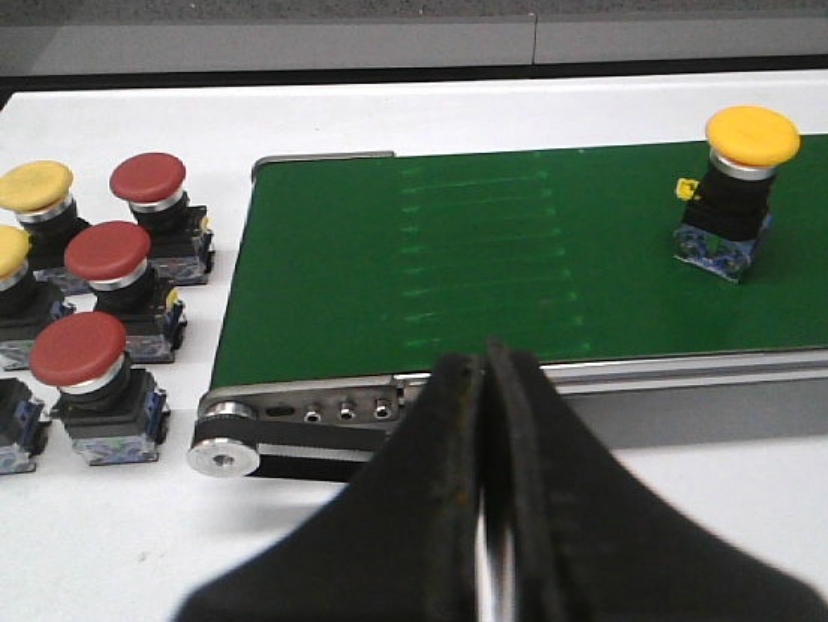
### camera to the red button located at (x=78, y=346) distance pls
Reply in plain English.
Looks like 0.312 m.

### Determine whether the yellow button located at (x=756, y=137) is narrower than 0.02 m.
No.

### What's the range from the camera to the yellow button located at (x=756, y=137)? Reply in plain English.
It's 0.309 m away.

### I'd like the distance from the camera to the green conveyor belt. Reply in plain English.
Estimated at 0.356 m.

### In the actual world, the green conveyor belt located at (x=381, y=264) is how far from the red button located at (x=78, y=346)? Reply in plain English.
The distance is about 0.133 m.

